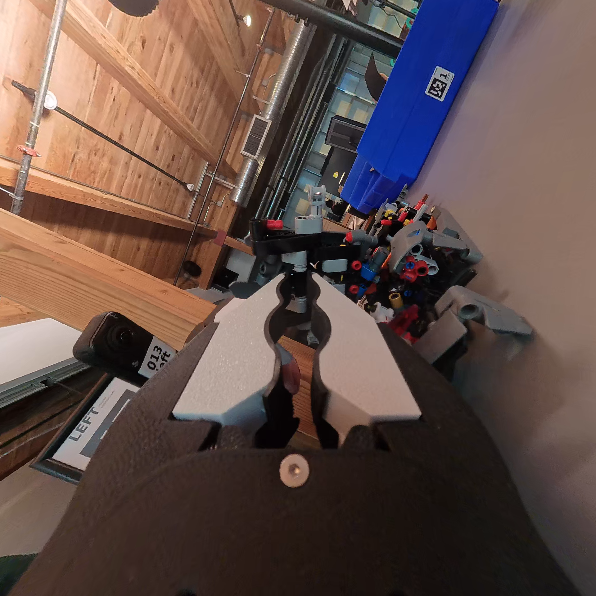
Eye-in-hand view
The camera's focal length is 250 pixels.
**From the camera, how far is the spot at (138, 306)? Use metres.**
0.652

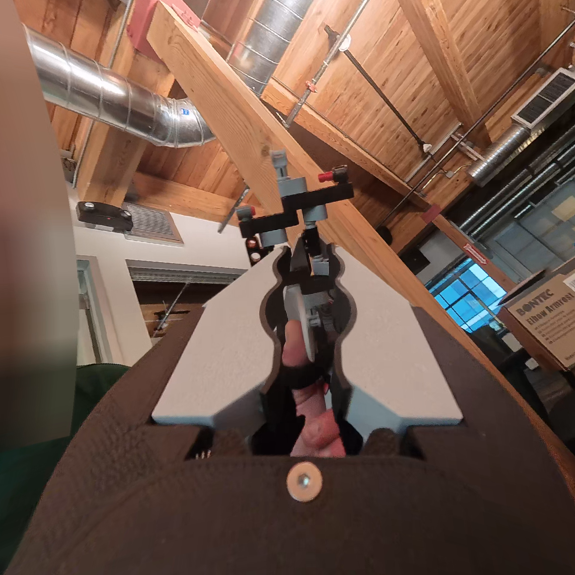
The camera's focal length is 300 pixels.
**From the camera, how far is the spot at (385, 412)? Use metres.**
0.064

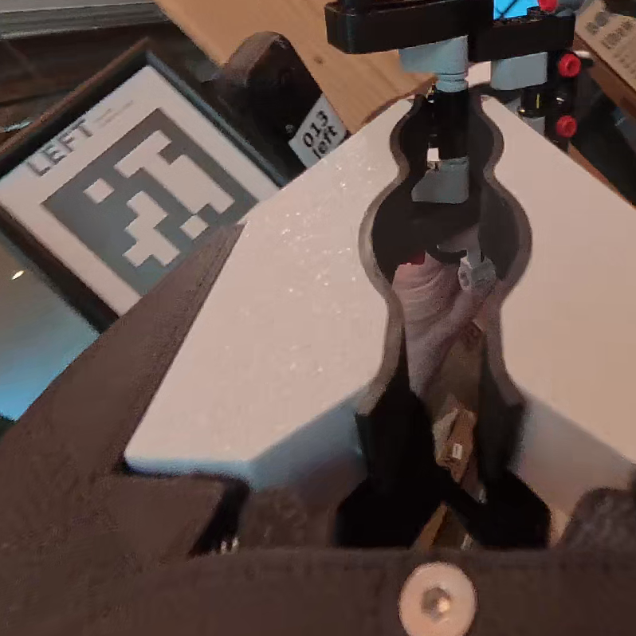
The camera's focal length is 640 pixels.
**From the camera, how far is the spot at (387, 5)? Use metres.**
0.117

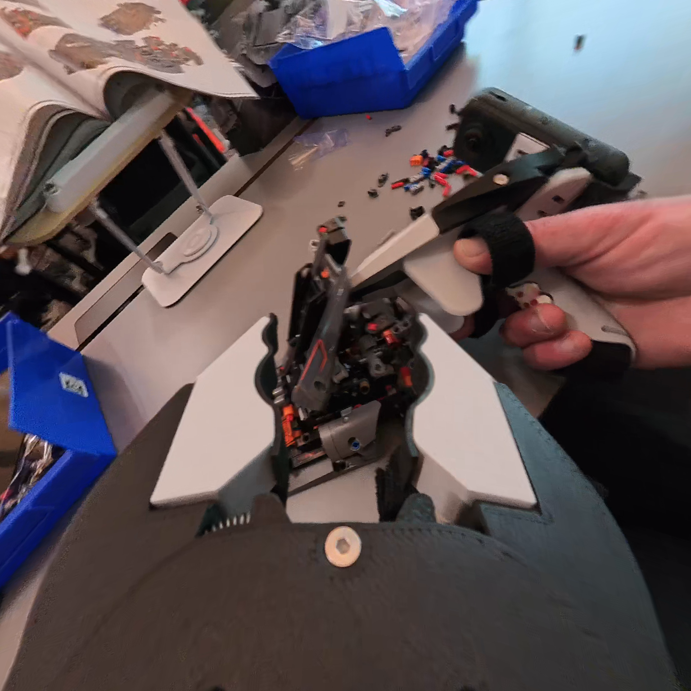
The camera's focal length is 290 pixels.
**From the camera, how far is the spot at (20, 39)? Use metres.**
0.313

